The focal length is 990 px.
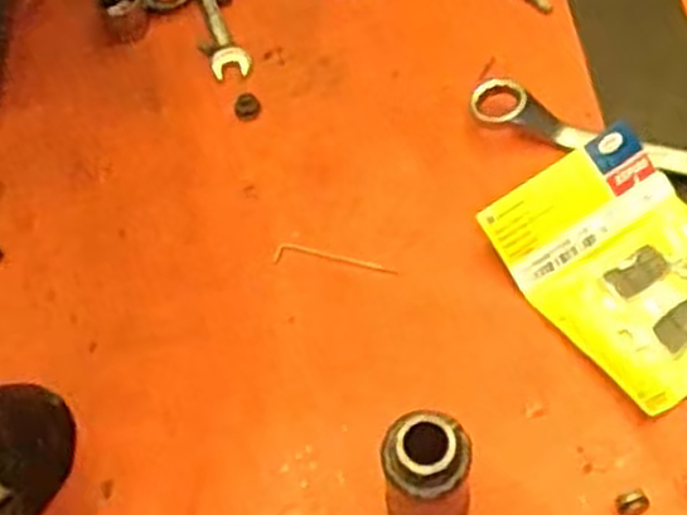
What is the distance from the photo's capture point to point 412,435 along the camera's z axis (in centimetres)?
54.4

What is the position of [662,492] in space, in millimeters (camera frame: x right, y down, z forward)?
(215, 159, 658)

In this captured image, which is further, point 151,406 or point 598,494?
point 151,406

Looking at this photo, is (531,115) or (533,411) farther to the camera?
(531,115)

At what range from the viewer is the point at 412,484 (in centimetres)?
54.4

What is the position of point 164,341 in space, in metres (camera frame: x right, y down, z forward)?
(-0.135, 0.064, 0.758)

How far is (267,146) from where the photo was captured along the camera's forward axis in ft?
2.727

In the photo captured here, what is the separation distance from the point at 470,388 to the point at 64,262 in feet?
1.103

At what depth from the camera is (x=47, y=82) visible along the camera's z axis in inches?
34.91

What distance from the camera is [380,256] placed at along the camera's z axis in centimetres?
77.4

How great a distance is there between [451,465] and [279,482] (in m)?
0.191

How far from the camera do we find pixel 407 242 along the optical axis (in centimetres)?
77.7

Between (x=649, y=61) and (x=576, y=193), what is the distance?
21.3 centimetres

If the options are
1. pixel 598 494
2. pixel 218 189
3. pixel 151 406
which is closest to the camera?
pixel 598 494

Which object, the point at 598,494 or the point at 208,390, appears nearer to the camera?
the point at 598,494

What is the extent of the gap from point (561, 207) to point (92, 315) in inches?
14.55

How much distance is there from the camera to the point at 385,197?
0.802 metres

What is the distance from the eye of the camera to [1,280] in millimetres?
799

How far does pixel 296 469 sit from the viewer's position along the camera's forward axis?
698 millimetres

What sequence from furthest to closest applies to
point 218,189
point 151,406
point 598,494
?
point 218,189 > point 151,406 > point 598,494

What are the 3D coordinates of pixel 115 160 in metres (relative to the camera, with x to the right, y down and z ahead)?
(-0.188, -0.080, 0.824)

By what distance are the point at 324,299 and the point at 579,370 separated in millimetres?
200

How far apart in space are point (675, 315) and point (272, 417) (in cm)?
30.4
